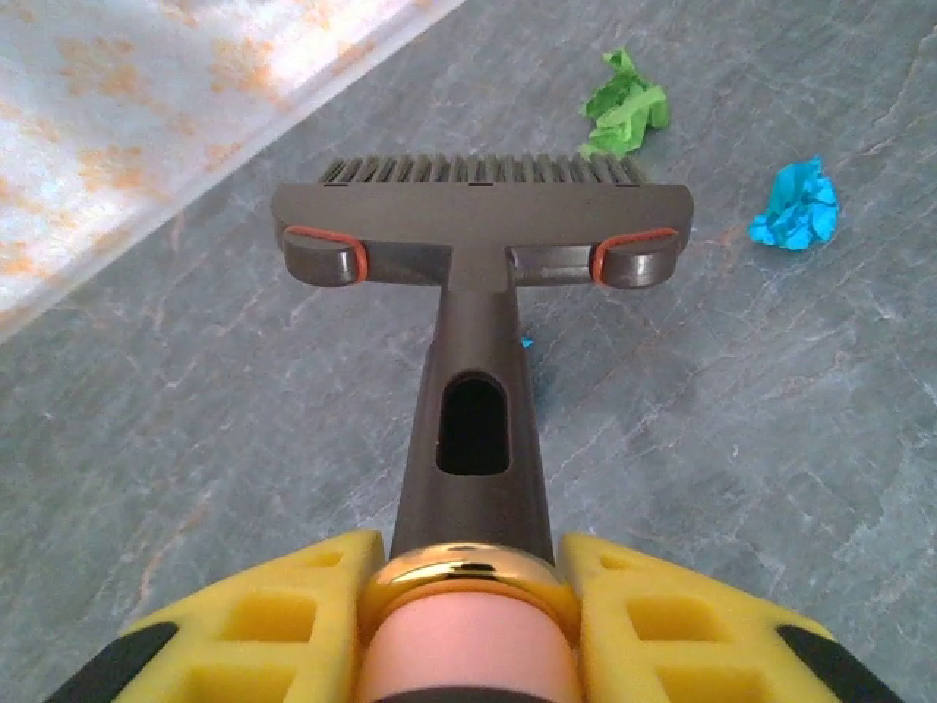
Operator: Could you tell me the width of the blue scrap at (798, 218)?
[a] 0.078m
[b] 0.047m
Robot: [b]
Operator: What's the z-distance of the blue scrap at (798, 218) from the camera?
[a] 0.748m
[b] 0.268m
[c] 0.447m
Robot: [b]
